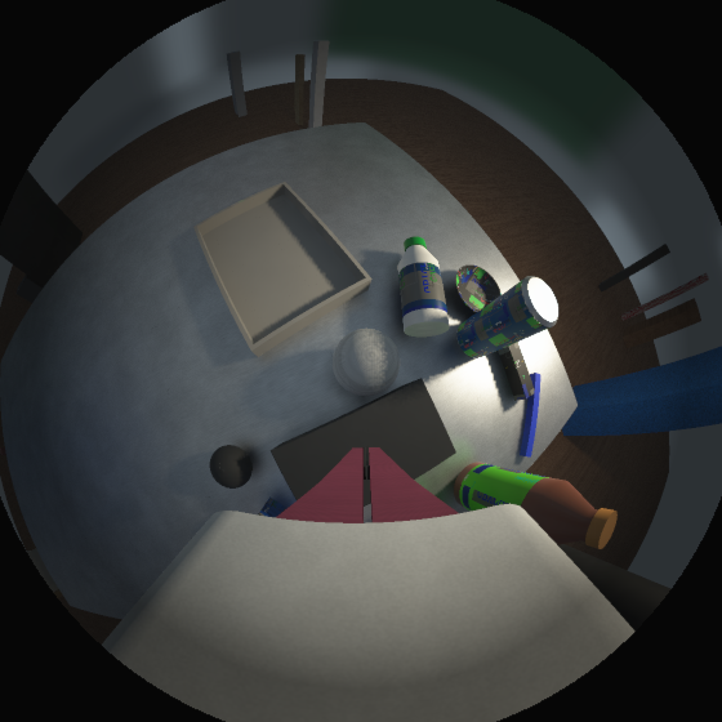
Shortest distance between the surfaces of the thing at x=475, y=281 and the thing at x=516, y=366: 40 millimeters
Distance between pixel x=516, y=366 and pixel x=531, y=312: 133 millimeters
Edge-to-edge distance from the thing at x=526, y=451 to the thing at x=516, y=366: 11 millimeters
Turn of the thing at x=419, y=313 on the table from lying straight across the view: 89 deg
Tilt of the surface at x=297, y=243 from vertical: 90 deg
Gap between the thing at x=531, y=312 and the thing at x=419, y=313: 27 millimeters
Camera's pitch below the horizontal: 75 deg
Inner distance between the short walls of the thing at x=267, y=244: 220 millimeters
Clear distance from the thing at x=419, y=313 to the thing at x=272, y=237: 35 millimeters
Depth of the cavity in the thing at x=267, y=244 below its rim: 22 millimeters
